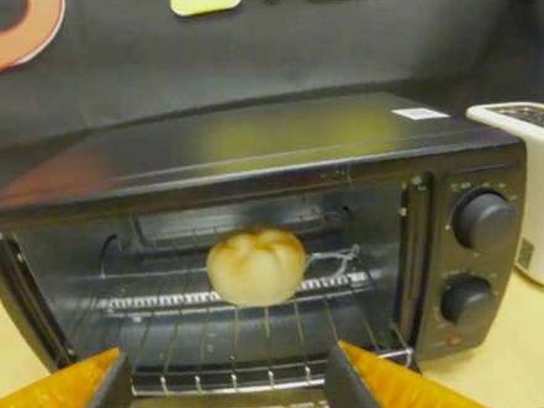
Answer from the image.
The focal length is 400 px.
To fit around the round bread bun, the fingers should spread 6 centimetres.
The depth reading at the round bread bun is 26 centimetres.
